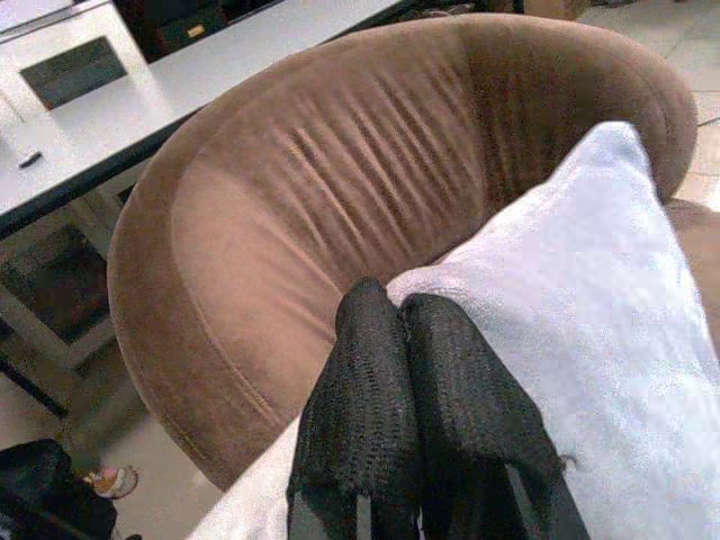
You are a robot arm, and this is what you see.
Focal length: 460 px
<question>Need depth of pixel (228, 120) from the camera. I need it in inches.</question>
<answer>about 25.6 inches</answer>
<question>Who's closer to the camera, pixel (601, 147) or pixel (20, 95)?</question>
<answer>pixel (601, 147)</answer>
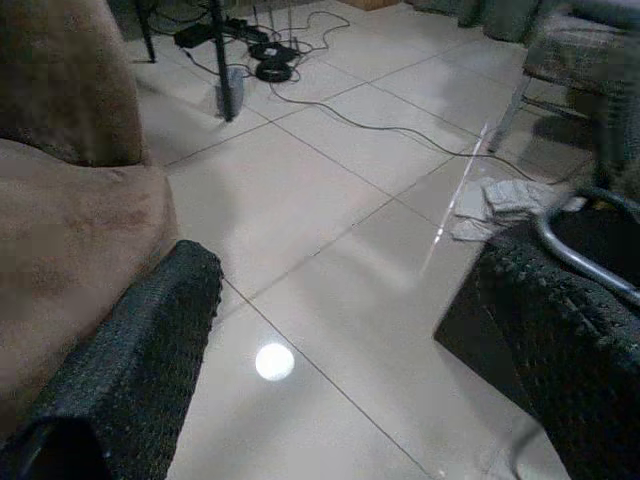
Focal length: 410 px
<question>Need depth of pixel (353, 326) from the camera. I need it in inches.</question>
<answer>about 34.7 inches</answer>
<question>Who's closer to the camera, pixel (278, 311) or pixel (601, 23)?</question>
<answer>pixel (278, 311)</answer>
